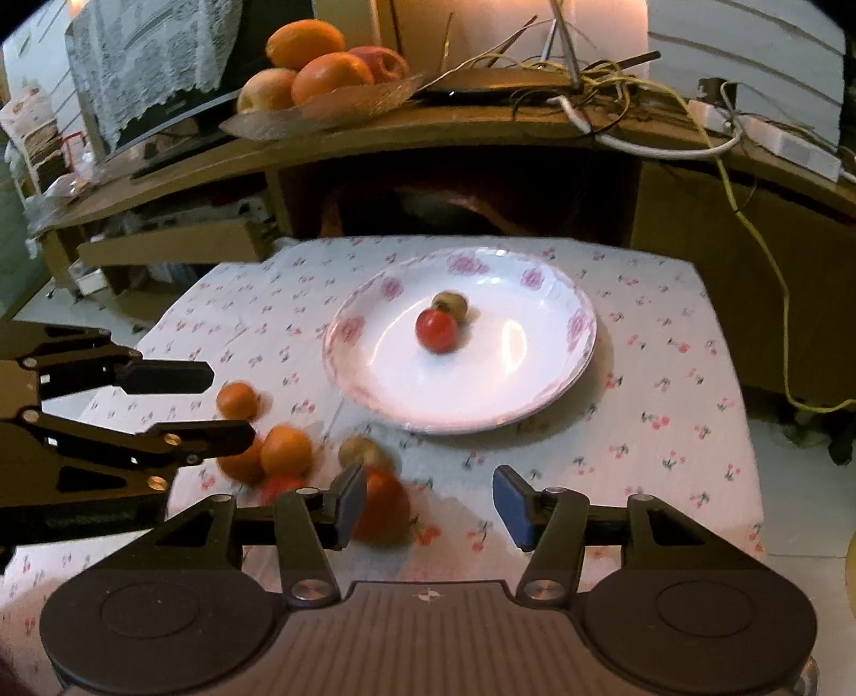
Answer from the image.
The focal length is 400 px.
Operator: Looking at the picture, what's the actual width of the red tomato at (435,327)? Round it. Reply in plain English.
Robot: Close to 3 cm.
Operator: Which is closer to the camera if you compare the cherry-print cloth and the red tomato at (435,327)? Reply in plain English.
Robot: Pretty sure it's the cherry-print cloth.
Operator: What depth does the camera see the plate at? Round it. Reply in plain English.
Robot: 27 cm from the camera.
